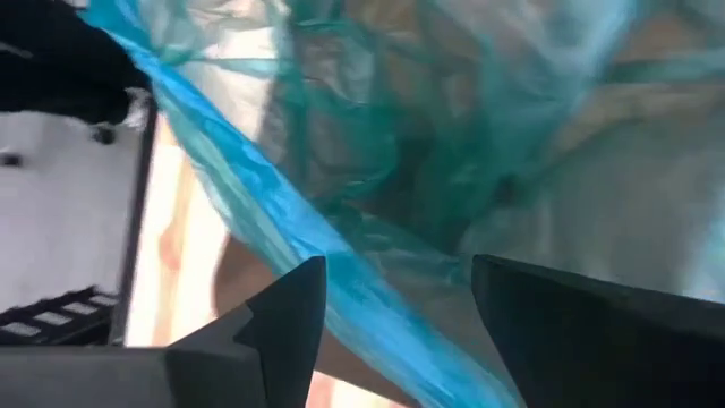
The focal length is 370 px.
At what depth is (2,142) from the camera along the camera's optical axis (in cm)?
135.0

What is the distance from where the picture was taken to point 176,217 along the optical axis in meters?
0.430

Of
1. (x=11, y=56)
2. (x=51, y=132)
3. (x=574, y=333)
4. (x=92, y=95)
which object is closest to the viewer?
(x=574, y=333)

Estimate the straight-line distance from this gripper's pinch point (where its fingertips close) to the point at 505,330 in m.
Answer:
0.035

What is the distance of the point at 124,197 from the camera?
50.40 inches

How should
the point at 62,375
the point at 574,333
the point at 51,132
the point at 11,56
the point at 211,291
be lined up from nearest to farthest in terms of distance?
the point at 62,375, the point at 574,333, the point at 211,291, the point at 11,56, the point at 51,132

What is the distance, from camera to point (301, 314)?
83mm

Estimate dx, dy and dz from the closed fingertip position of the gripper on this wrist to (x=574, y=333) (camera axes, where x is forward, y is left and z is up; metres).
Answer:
(-0.049, -0.025, -0.003)

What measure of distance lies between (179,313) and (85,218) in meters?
1.173

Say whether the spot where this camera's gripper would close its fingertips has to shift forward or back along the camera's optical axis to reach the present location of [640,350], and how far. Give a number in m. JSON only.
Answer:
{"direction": "back", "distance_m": 0.055}

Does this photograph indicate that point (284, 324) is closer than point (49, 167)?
Yes

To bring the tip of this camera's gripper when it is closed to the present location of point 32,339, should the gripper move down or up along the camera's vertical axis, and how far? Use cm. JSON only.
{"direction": "down", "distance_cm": 15.6}

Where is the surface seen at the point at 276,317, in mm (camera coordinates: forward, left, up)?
(72, 17, -22)

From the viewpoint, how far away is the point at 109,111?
111.8cm

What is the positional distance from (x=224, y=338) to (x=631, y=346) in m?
0.065

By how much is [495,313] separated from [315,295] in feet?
0.146

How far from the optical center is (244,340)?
0.062 metres

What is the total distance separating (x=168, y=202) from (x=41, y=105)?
82.8 centimetres

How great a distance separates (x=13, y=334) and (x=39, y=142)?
3.881 feet

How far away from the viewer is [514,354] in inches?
3.17

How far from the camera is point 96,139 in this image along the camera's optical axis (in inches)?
49.11

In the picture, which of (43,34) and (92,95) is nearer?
(43,34)

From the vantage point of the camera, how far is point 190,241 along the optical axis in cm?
42.9

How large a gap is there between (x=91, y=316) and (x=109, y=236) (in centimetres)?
89.4

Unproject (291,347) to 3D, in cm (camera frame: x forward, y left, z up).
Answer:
(7.7, 1.5, -3.0)

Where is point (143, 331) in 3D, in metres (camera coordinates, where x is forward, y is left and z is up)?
(0.444, 0.269, -0.153)

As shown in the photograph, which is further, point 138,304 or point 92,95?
point 92,95
